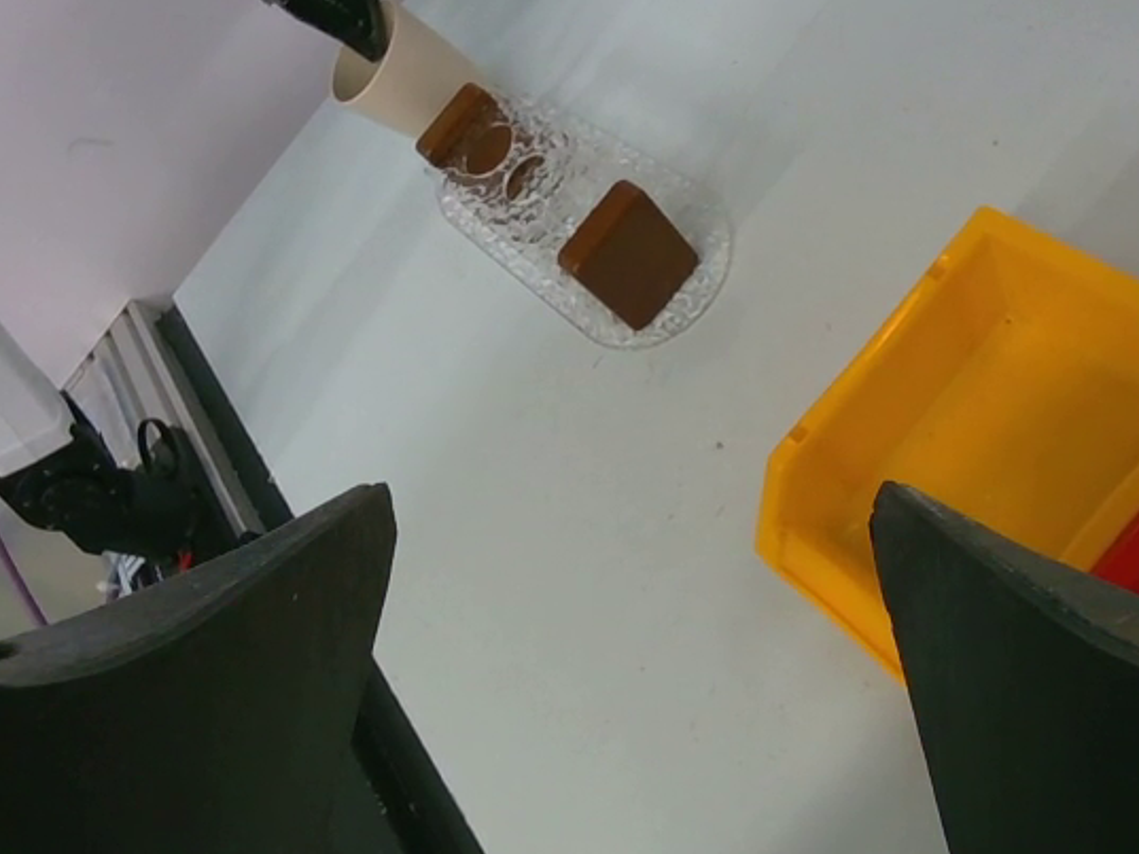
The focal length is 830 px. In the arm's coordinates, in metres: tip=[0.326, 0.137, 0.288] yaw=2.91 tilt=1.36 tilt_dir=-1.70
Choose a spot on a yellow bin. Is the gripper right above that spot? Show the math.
Yellow bin: pixel (1036, 390)
Spot straight below the gripper: (916, 680)
Gap right in the image ≈ 0.074 m
Gap up in the image ≈ 0.123 m
Image right, in the arm's axes = (cos(yaw), sin(yaw)) = (cos(2.91), sin(2.91)) = (-0.973, 0.230)
Image up, in the arm's axes = (-sin(yaw), cos(yaw)) = (-0.230, -0.973)
Move = gap right · image right + gap up · image up = 0.074 · (-0.973, 0.230) + 0.123 · (-0.230, -0.973) = (-0.100, -0.103) m
Target = tip + move = (0.326, 0.137) + (-0.100, -0.103) = (0.226, 0.034) m
Distance to move = √((-0.100)² + (-0.103)²) = 0.144 m
Lined up (within 0.02 m)? 0.144 ≥ 0.02, so no
